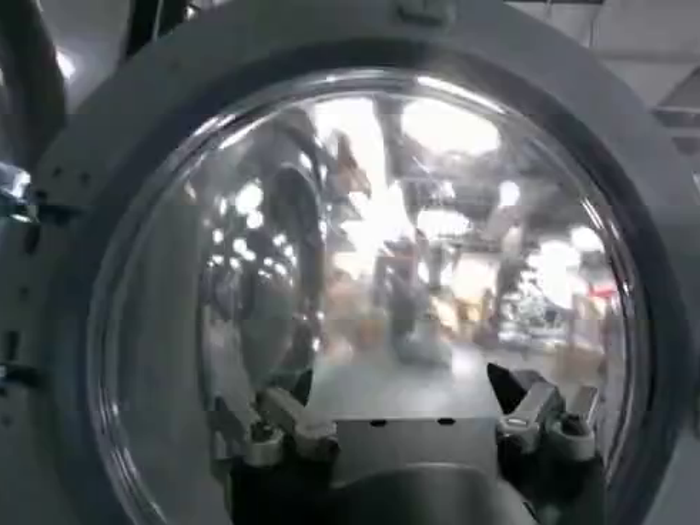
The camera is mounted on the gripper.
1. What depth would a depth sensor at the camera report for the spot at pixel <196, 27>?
22.5 centimeters
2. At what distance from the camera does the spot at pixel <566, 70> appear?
21.2 centimeters
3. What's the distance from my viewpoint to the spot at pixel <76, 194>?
24.6 centimeters
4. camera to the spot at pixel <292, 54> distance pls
22.4 centimeters
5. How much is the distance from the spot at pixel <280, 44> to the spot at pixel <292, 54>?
0.7 centimeters
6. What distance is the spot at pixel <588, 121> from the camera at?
21.3 centimeters
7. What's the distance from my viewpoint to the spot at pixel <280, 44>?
22.1 centimeters
